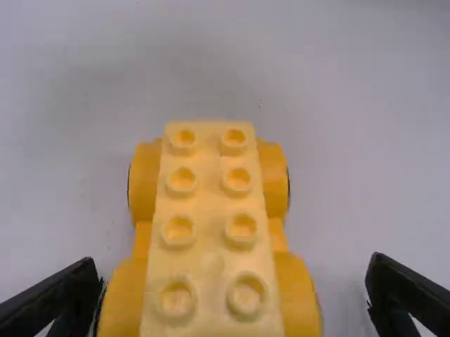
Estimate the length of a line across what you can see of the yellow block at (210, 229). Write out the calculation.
Real size ≈ 3.1 cm
Edges: (152, 229), (268, 229)
Size in pixels = 268 - 152 = 116 px
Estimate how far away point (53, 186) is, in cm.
12.6
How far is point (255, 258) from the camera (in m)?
0.070
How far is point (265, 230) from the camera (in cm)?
7.5
